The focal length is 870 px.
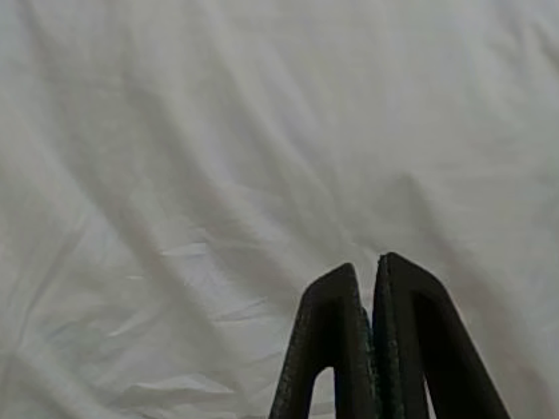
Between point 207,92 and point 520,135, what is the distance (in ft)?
0.61

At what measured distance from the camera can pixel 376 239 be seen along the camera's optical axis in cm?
50.9

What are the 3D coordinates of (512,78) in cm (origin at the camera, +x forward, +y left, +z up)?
(49.3, -13.0, 7.1)

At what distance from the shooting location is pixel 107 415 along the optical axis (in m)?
0.60

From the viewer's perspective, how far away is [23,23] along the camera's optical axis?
0.57 m

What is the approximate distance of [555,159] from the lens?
0.49 m

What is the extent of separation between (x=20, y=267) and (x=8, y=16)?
0.16 meters

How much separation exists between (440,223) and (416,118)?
61mm

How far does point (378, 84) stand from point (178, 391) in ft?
0.79

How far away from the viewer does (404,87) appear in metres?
0.51

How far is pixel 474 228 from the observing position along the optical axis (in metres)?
0.49

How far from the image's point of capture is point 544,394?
1.660 ft

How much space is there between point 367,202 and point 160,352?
0.18 m

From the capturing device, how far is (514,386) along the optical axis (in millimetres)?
510

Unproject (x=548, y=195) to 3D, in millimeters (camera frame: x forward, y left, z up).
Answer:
(488, -151, 7)

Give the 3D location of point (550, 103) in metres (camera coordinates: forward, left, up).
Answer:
(0.487, -0.150, 0.057)

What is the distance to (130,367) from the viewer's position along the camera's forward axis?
0.59m

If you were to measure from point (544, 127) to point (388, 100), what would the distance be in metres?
0.09
